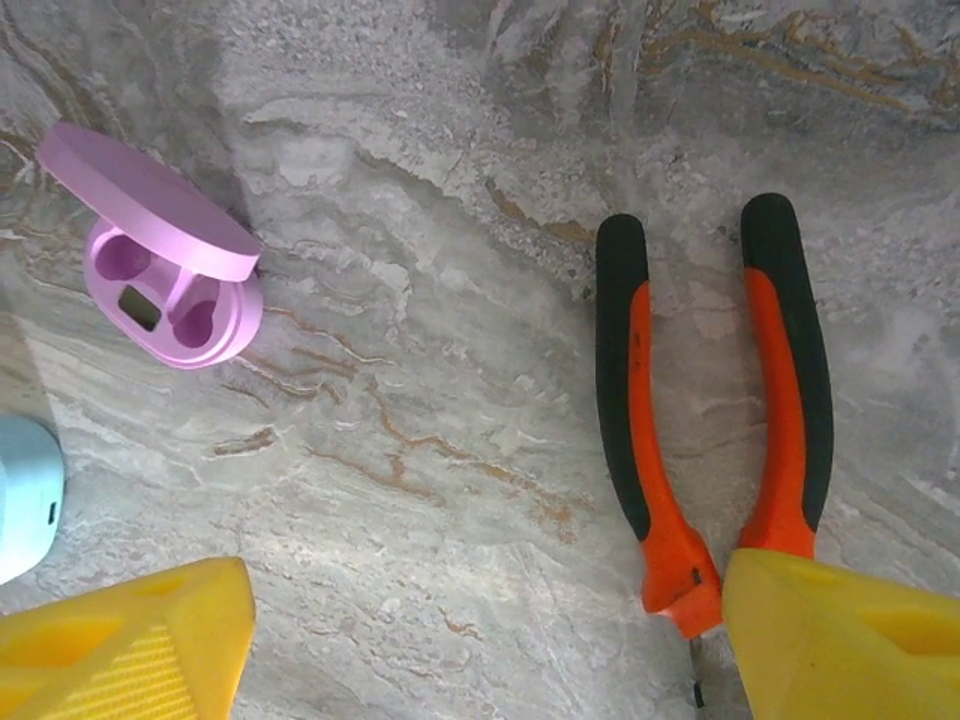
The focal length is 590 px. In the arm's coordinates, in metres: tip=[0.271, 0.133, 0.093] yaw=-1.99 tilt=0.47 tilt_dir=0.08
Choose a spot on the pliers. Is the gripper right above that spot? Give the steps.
Pliers: at (782, 407)
Going straight down, the gripper lands at: (549, 472)
Offset right in the image ≈ 0.058 m
Offset up in the image ≈ 0.022 m
Image right, in the arm's axes = (cos(yaw), sin(yaw)) = (cos(-1.99), sin(-1.99)) = (-0.407, -0.913)
Image up, in the arm's axes = (-sin(yaw), cos(yaw)) = (0.913, -0.407)
Move = offset right × image right + offset up × image up = 0.058 × (-0.407, -0.913) + 0.022 × (0.913, -0.407) = (-0.004, -0.062) m
New position = tip + move = (0.271, 0.133) + (-0.004, -0.062) = (0.267, 0.071) m
Distance to move = √((-0.004)² + (-0.062)²) = 0.062 m
Lined up (within 0.02 m)? 0.062 ≥ 0.02, so no
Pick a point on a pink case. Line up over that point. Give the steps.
Pink case: at (167, 287)
Going straight down, the gripper lands at: (549, 472)
Offset right in the image ≈ -0.109 m
Offset up in the image ≈ 0.055 m
Image right, in the arm's axes = (cos(yaw), sin(yaw)) = (cos(-1.99), sin(-1.99)) = (-0.407, -0.913)
Image up, in the arm's axes = (-sin(yaw), cos(yaw)) = (0.913, -0.407)
Move = offset right × image right + offset up × image up = -0.109 × (-0.407, -0.913) + 0.055 × (0.913, -0.407) = (0.095, 0.077) m
New position = tip + move = (0.271, 0.133) + (0.095, 0.077) = (0.366, 0.210) m
Distance to move = √(0.095² + 0.077²) = 0.122 m
Lined up before moving (within 0.02 m)? 0.122 ≥ 0.02, so no
